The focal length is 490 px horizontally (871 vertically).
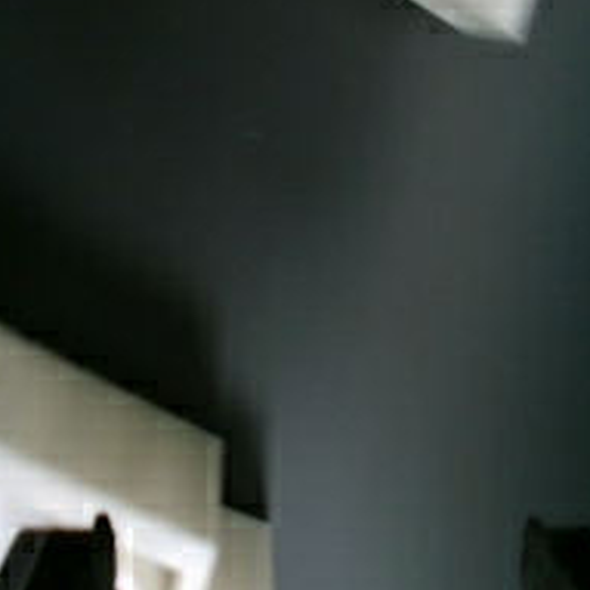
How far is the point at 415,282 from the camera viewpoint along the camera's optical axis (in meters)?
0.147

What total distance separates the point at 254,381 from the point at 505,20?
0.279 ft

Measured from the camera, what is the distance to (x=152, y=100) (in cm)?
12.8

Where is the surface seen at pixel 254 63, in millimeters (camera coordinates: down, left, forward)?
(-35, 11, 129)

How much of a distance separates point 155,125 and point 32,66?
0.031 m

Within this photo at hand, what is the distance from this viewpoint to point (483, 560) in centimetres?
16.9

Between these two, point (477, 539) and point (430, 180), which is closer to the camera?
point (430, 180)

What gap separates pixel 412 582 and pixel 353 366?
0.051 metres

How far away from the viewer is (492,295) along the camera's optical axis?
15.1cm

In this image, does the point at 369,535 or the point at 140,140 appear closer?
the point at 140,140

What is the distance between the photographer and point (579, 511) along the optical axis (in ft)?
0.555

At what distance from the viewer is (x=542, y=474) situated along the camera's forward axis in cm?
16.5

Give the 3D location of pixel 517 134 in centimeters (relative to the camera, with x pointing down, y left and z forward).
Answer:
(-2.6, -6.4, 14.2)

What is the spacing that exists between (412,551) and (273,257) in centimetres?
7.5

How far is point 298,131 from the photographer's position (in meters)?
0.134

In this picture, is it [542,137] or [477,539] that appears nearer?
[542,137]

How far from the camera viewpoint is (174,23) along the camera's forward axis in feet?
0.412

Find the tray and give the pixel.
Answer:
(75, 455)
